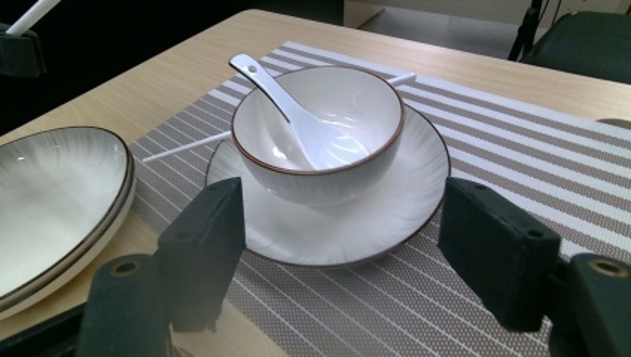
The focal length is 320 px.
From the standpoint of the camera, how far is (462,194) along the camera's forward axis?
0.081 m

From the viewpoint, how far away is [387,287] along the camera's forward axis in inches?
8.02

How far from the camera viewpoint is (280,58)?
42.7 centimetres

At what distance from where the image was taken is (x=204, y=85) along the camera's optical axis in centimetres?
40.6

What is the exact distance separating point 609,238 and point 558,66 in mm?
690

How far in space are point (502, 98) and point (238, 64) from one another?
0.830 feet

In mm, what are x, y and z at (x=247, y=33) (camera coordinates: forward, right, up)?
(499, -103, 223)

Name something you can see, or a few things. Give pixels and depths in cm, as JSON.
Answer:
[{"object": "white spoon", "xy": [289, 112], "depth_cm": 24.0}, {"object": "saucer", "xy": [401, 207], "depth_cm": 23.3}]

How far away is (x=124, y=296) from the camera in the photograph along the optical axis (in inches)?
1.78

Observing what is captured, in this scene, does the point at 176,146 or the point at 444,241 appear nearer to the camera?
the point at 444,241

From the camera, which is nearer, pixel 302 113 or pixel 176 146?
pixel 302 113

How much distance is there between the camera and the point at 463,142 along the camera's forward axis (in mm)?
283

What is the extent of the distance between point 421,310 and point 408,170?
106 mm

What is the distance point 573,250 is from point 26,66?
355 mm

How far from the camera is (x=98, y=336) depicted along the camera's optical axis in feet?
0.129

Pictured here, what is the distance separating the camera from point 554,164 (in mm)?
254

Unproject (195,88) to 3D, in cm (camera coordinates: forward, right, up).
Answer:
(40.3, -14.9, 11.1)
